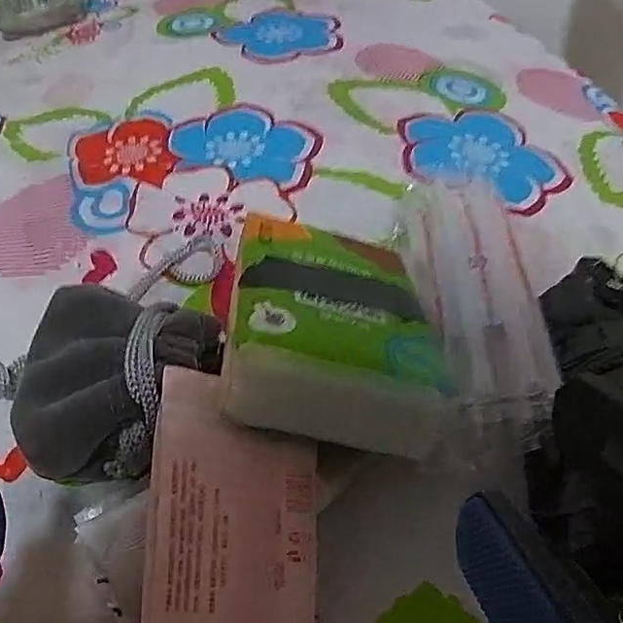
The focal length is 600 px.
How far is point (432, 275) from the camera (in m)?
0.168
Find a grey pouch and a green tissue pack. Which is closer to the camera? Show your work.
Grey pouch: pixel (71, 412), depth ≈ 14.8 cm
Green tissue pack: pixel (329, 350), depth ≈ 12.7 cm
Depths: 12.7 < 14.8
Closer to the camera: green tissue pack
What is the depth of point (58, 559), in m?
0.151
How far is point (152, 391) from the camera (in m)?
0.142
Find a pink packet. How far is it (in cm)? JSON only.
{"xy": [232, 517], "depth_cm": 12.8}
